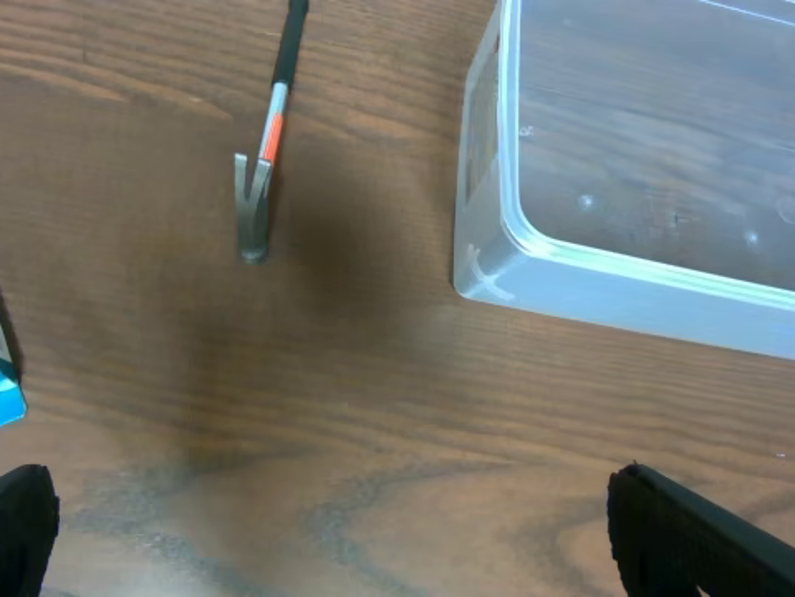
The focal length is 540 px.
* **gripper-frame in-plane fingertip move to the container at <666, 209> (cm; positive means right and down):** +20.5, +2.8
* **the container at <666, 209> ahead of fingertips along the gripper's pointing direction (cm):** 26.6
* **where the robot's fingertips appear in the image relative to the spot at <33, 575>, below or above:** above
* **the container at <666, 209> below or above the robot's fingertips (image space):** above
